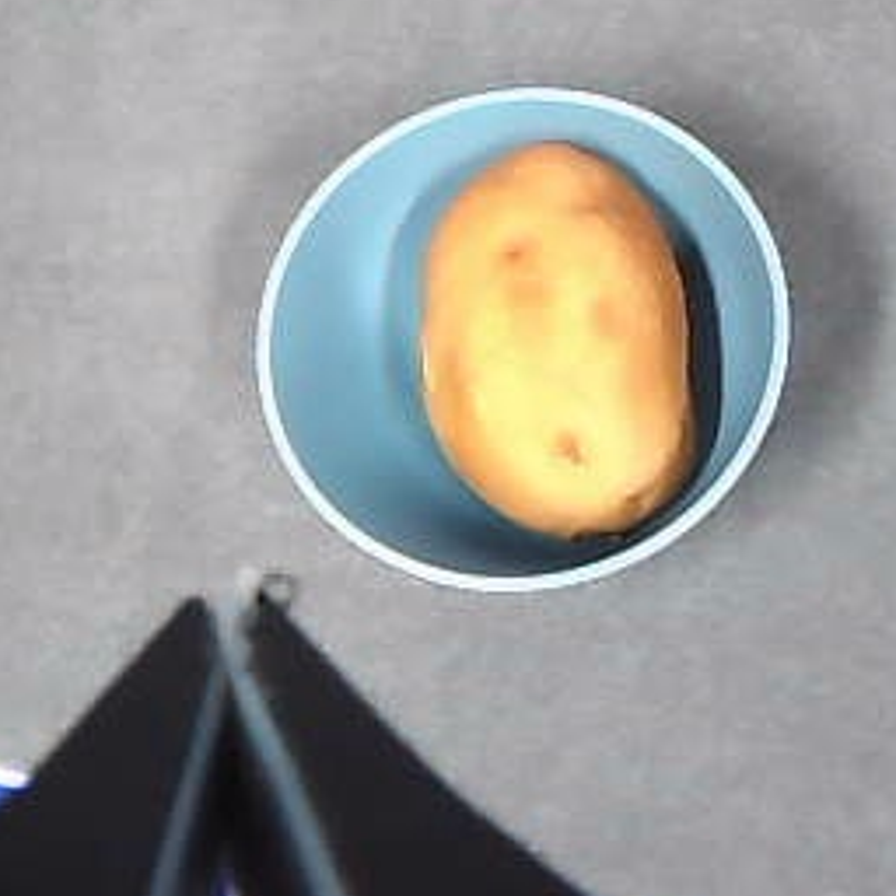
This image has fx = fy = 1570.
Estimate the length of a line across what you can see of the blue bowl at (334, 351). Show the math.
True span ~ 12.0 cm
Edges: (257, 339), (789, 339)
Apparent span = 789 - 257 = 532 px
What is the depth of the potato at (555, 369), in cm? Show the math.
True span ~ 9.0 cm
Edges: (541, 144), (566, 532)
Apparent span = sqrt((566 - 541)**2 + (532 - 144)**2) = 389 px
Distance from the camera = focal length * true span / apparent span = 1570 * 9.0 / 389 = 36.3 cm
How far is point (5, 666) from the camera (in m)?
0.434
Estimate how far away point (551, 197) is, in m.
0.363
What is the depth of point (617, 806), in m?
0.375
